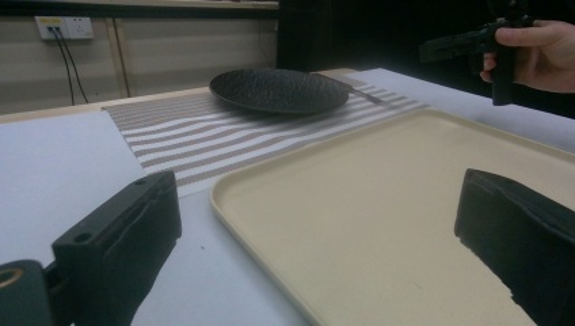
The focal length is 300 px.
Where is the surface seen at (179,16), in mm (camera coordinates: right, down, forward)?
(-507, -686, 1373)

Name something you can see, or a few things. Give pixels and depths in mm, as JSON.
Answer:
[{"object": "plate", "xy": [278, 88], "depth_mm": 483}, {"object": "tray", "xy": [379, 204], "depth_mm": 250}]

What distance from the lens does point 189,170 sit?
0.915ft

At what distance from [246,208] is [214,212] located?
2.5 centimetres

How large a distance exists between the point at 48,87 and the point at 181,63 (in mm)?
575

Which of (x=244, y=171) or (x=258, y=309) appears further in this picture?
(x=244, y=171)

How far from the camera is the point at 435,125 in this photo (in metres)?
0.41

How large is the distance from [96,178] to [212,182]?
10.1cm

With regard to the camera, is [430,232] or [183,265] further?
[430,232]

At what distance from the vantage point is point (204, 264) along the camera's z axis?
0.19m

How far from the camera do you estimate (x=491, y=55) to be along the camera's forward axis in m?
0.38

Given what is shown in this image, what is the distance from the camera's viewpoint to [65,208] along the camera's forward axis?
222 mm

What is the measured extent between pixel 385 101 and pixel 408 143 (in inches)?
6.73

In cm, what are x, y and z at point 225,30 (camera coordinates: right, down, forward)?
(-33.5, -71.6, 158.6)

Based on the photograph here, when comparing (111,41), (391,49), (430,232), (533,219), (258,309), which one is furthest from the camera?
(111,41)

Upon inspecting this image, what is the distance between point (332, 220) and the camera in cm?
22.8

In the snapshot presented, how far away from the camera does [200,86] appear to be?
1625mm

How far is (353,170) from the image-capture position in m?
0.29
